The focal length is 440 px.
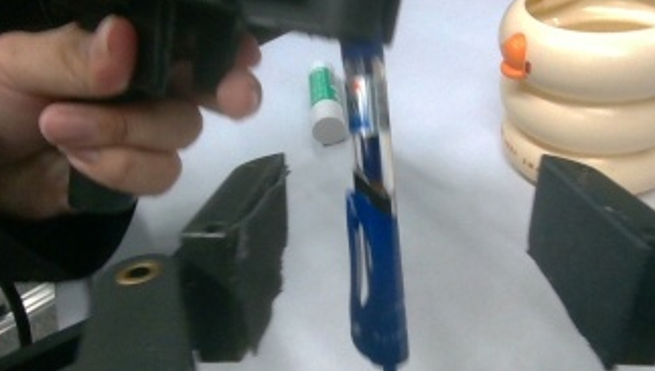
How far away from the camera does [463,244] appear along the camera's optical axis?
24.1 centimetres

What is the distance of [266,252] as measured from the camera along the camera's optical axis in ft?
0.279

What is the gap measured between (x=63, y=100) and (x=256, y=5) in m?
0.104

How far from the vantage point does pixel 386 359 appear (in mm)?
123

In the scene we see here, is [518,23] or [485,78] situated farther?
[485,78]

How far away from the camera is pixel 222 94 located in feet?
0.570

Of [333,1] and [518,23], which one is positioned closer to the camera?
[333,1]

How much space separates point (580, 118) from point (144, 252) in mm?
277

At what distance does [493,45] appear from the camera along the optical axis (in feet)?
1.253

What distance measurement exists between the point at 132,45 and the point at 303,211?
16.3cm

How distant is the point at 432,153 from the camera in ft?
0.987

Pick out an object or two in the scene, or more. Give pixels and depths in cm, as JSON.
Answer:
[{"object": "pen", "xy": [372, 226], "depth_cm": 11.8}]

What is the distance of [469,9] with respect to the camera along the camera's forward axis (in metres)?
0.448

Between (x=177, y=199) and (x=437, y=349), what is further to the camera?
(x=177, y=199)

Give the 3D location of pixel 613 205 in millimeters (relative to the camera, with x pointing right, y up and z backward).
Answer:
(49, -4, -71)

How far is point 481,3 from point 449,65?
13.0 cm

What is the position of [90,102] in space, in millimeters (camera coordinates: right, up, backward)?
(-89, 32, -173)

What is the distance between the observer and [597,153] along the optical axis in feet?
0.687
